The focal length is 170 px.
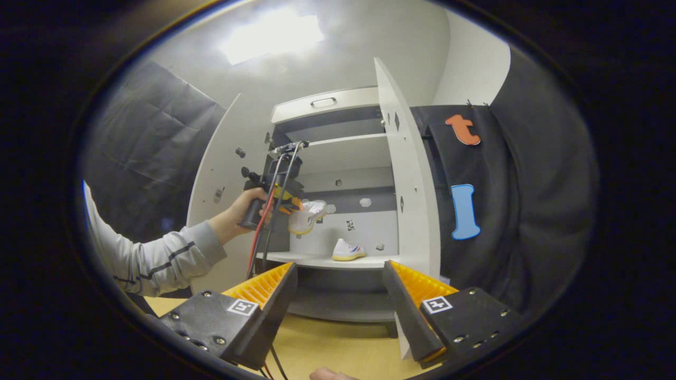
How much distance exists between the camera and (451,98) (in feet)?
4.37

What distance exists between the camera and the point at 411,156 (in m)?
0.23

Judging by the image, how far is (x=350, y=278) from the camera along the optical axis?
0.61 metres

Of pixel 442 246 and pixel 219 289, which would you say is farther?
pixel 442 246

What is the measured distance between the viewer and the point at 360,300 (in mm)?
474

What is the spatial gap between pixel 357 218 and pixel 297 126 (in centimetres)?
55.5

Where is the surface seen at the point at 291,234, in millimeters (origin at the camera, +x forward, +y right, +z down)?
(784, -234, 228)

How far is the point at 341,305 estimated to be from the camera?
1.425 feet

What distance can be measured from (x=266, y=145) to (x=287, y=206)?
0.36 metres

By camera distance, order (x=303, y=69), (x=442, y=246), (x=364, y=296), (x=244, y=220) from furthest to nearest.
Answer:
(x=303, y=69)
(x=442, y=246)
(x=364, y=296)
(x=244, y=220)

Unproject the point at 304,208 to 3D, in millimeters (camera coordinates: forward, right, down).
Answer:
(446, -92, 46)

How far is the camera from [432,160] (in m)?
0.83

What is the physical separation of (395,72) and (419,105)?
74.7cm

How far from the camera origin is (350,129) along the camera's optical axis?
74.8 cm

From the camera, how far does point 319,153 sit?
67.6 centimetres

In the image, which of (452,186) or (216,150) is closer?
(216,150)

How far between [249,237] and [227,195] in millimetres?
178

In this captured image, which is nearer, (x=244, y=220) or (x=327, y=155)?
(x=244, y=220)

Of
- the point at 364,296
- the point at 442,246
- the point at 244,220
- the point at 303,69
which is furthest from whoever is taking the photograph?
the point at 303,69

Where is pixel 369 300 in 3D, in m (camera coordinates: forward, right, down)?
(0.466, 0.106, 0.417)

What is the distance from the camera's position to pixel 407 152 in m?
0.26

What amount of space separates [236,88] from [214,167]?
2261 millimetres

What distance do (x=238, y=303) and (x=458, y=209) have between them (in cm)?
93.9
